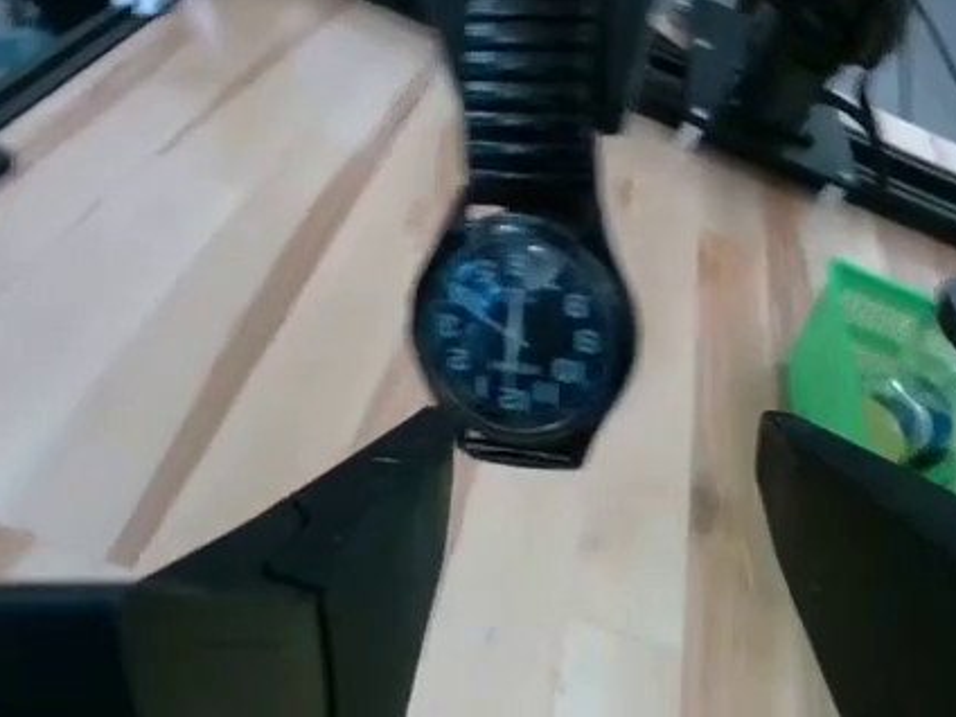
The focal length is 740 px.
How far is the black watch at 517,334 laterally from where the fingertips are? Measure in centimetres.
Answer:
Left: 1.3 cm.
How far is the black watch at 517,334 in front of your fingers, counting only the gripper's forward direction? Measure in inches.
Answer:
0.2 in.
